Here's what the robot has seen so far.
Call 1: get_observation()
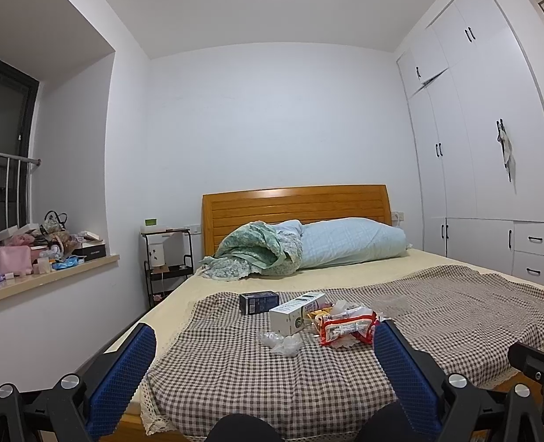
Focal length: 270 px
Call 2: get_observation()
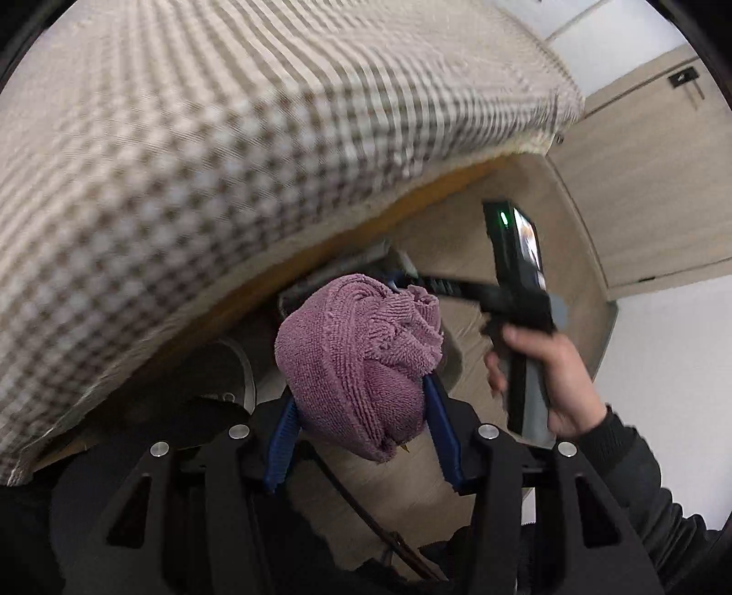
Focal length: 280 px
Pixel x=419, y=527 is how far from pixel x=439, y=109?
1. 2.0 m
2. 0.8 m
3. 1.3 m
2. 0.8 m
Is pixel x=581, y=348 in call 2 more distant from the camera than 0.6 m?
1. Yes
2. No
1. Yes
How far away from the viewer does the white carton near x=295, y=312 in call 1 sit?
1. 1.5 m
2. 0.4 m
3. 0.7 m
3. 0.7 m
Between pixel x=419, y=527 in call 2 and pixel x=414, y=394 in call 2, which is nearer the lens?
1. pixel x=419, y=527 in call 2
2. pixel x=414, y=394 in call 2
2. pixel x=414, y=394 in call 2
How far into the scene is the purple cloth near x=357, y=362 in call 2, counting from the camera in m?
0.1 m
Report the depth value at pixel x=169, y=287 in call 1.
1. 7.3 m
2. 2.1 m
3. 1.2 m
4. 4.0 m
2. 2.1 m
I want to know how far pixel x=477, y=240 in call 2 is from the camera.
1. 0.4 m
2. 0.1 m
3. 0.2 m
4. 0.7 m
4. 0.7 m
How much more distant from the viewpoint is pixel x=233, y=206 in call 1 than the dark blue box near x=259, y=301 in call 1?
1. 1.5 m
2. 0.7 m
1. 1.5 m
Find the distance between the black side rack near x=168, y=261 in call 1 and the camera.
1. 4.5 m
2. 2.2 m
2. 2.2 m
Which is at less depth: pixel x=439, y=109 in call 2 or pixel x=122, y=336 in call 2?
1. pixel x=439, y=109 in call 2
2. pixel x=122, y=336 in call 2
2. pixel x=122, y=336 in call 2
